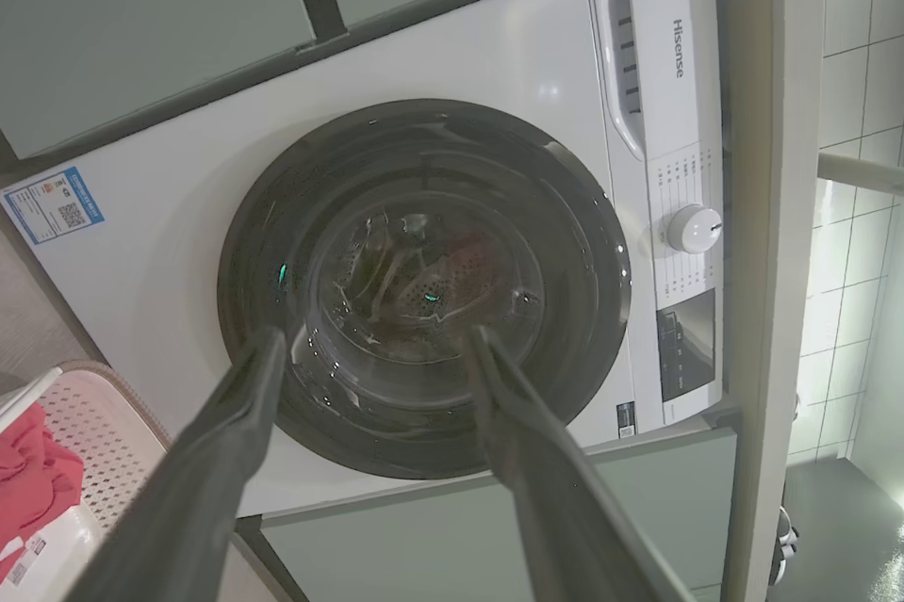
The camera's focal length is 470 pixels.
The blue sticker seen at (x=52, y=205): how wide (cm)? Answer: About 7 cm
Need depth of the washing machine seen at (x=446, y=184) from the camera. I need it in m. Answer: About 0.51 m
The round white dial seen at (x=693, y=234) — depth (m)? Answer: About 0.52 m
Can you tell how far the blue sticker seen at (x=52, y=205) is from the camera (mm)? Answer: About 553 mm
